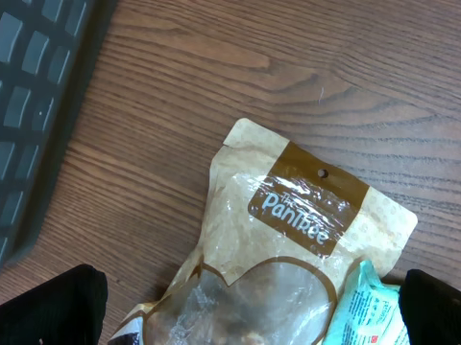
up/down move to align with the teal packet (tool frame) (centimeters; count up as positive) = -10.7
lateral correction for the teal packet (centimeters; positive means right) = 7.8
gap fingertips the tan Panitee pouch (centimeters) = 13.2
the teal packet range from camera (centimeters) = 20.4
